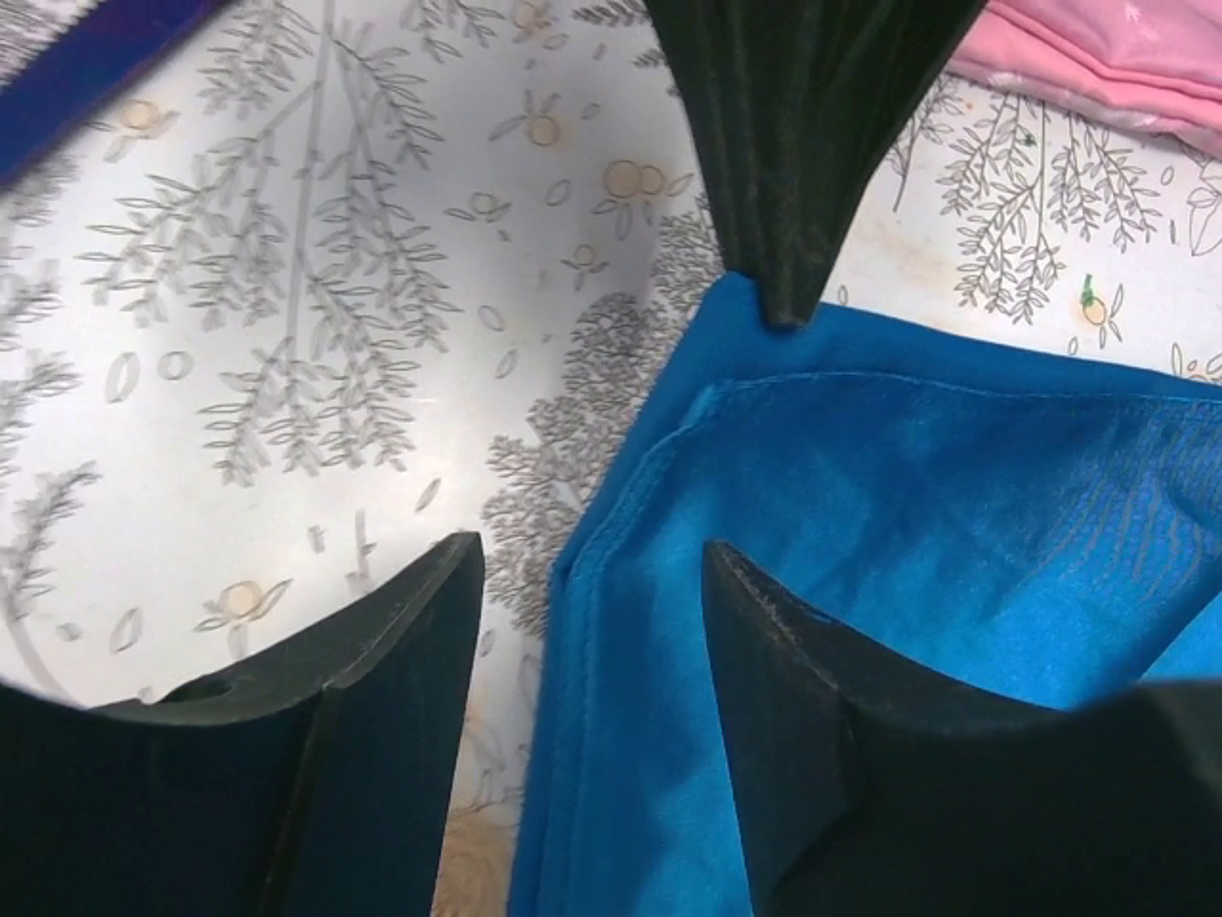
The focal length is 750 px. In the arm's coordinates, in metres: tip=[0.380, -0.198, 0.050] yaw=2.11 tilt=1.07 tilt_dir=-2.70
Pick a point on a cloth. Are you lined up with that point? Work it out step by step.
Cloth: at (1003, 511)
Spot straight below the gripper: (573, 561)
Gap right in the picture: about 0.115 m
Gap up in the picture: about 0.015 m
Picture right, in the arm's axes = (cos(yaw), sin(yaw)) = (cos(2.11), sin(2.11)) = (-0.513, 0.858)
Picture up, in the arm's axes = (-sin(yaw), cos(yaw)) = (-0.858, -0.513)
Move = gap right * picture right + gap up * picture up = 0.115 * (-0.513, 0.858) + 0.015 * (-0.858, -0.513) = (-0.072, 0.091) m
Target = tip + move = (0.380, -0.198) + (-0.072, 0.091) = (0.308, -0.107) m
Distance to move = sqrt((-0.072)^2 + 0.091^2) = 0.116 m
Lined up (within 0.02 m)? 0.116 >= 0.02, so no
